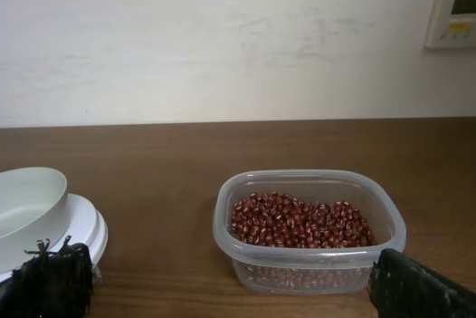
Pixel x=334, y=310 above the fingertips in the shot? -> No
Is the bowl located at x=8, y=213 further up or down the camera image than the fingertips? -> Up
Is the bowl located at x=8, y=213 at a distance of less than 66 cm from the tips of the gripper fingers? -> Yes
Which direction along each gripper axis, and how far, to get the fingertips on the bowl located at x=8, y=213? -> Left 25.2 cm, then down 12.1 cm, then forward 19.1 cm
